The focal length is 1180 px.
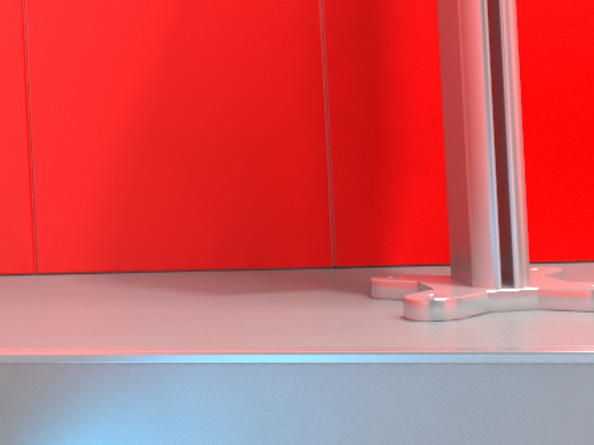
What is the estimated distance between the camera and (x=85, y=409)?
1.06m

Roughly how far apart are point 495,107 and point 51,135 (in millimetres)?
887

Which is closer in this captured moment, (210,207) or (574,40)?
(574,40)

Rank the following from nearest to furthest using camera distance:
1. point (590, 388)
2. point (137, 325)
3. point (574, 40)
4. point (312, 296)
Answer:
1. point (590, 388)
2. point (137, 325)
3. point (312, 296)
4. point (574, 40)

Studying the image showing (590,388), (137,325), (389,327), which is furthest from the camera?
(137,325)

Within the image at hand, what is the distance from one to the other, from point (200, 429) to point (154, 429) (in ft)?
0.14

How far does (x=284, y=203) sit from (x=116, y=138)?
0.98ft

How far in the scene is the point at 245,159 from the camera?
1829 millimetres

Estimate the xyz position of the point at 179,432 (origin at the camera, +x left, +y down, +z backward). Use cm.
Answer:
(10, 18, -104)

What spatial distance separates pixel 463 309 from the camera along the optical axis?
1.18m

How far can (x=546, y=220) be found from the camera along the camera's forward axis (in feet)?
5.66

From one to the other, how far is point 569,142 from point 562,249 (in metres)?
0.16

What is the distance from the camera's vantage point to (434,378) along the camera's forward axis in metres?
0.98

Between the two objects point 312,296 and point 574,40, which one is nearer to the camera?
point 312,296

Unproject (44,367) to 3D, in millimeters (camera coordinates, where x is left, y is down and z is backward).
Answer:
(228, 131, -1064)

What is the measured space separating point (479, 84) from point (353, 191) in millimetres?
577

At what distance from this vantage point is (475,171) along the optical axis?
124 cm

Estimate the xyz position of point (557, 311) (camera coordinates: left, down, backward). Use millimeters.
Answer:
(-263, 90, -1208)

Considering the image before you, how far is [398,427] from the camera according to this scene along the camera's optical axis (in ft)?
3.25

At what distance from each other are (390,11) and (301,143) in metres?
0.24

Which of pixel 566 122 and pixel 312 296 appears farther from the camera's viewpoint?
pixel 566 122

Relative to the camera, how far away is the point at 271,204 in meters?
1.82

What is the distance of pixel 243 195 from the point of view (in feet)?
6.01
